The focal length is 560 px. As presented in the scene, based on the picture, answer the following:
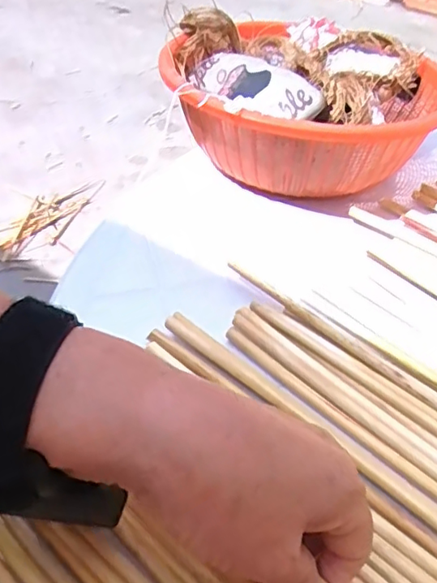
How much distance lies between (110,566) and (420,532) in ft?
0.49

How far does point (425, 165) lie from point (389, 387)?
12.56 inches

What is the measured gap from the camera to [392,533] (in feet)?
0.90

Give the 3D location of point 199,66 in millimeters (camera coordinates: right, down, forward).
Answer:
(-16, -199, 499)

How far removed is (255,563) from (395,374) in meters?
0.19

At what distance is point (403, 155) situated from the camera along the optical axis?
1.562 ft

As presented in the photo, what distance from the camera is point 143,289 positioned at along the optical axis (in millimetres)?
410

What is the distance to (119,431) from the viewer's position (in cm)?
17.3

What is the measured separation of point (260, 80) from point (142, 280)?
187 millimetres

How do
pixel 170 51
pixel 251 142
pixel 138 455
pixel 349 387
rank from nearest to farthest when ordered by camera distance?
pixel 138 455 → pixel 349 387 → pixel 251 142 → pixel 170 51

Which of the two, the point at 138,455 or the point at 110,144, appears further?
the point at 110,144

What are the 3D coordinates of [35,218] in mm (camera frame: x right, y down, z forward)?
(-512, -206, 1595)

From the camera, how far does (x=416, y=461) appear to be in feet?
1.01

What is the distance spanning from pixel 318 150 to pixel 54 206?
1334mm

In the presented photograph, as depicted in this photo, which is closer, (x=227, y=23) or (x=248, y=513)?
(x=248, y=513)

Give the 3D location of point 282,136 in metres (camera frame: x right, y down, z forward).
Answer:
(0.048, -0.116, 0.420)

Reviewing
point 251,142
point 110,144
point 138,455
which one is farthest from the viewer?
point 110,144

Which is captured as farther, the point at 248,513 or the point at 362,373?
the point at 362,373

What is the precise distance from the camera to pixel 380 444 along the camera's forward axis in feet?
1.02

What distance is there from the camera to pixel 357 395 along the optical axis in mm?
334

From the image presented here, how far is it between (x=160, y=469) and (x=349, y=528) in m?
0.09

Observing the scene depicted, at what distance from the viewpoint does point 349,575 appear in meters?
0.24

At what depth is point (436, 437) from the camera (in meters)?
0.32
